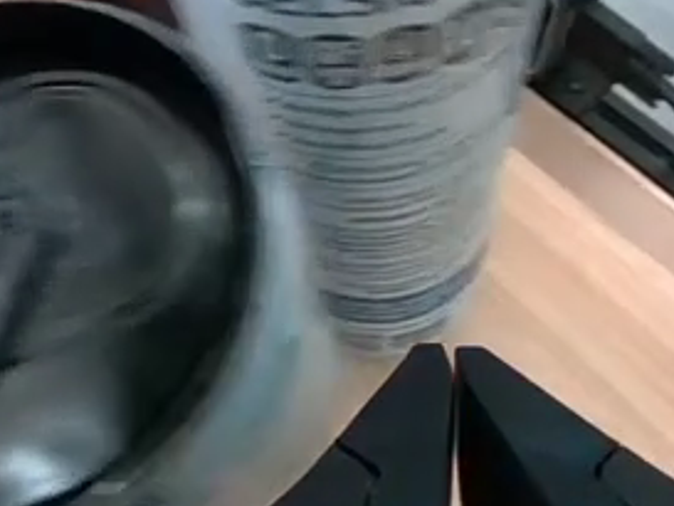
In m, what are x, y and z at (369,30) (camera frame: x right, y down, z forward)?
(0.004, -0.027, 0.096)

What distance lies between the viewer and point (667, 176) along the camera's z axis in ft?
0.991

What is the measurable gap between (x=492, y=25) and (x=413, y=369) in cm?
4.6

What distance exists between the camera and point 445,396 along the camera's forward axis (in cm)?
8.7

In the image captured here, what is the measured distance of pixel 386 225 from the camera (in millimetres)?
146

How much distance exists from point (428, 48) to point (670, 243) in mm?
217

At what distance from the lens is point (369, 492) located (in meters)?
0.066

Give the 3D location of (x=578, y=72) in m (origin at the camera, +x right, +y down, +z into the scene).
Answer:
(0.094, -0.069, 0.303)

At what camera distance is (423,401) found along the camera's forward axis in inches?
3.37

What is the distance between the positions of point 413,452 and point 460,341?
160 mm

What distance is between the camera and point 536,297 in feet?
0.773

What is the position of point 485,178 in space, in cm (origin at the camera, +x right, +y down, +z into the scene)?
(2.8, -1.4, 15.0)

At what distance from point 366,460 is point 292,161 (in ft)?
0.222

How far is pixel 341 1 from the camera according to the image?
0.301ft

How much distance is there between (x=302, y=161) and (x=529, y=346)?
0.414 ft

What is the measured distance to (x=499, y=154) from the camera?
148mm

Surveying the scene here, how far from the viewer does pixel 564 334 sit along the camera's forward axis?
0.231 meters
